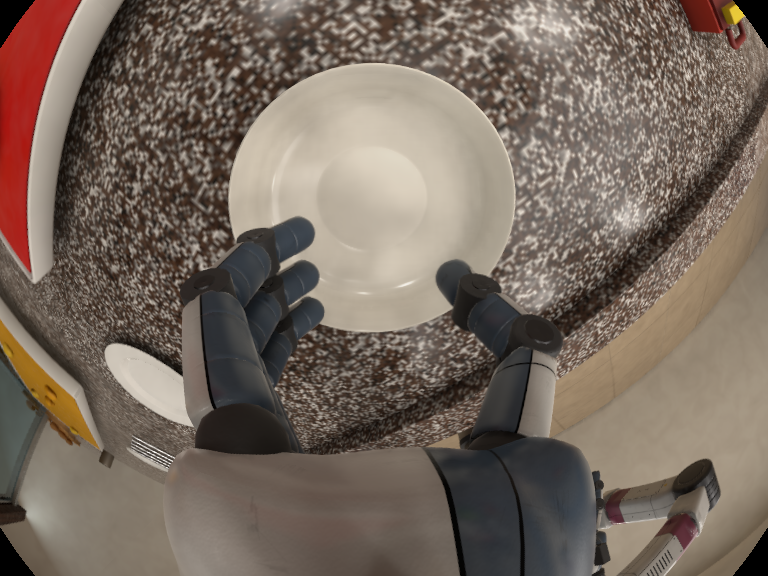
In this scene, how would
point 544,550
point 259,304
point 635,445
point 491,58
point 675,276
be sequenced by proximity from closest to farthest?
point 544,550, point 259,304, point 491,58, point 675,276, point 635,445

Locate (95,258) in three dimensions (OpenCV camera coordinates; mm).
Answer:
(-385, -39, 215)

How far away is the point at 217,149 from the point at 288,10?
0.128 m

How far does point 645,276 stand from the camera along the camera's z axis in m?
0.237

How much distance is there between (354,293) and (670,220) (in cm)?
44.2

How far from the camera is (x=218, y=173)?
190mm

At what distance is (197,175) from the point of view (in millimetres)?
187

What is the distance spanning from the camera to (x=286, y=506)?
24 millimetres

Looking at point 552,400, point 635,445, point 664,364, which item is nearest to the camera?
point 552,400

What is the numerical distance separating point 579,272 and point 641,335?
3.004 meters

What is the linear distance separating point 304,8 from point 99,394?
98.3 cm

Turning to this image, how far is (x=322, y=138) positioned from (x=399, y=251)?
0.375 feet

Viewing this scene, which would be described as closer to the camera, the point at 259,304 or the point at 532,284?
the point at 259,304

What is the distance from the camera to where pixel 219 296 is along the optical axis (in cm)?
6.5

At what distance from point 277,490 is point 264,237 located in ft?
0.292

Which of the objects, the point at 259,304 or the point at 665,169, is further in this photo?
the point at 665,169

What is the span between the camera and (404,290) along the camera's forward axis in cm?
24.4

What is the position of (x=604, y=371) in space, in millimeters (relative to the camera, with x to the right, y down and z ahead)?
(2405, 911, 2194)

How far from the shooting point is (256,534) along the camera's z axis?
2.0 centimetres

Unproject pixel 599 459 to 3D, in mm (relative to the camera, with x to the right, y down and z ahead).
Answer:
(2988, 2378, 2399)

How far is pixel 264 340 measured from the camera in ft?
0.313

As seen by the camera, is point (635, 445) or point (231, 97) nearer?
point (231, 97)

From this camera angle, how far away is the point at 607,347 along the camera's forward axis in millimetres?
1926
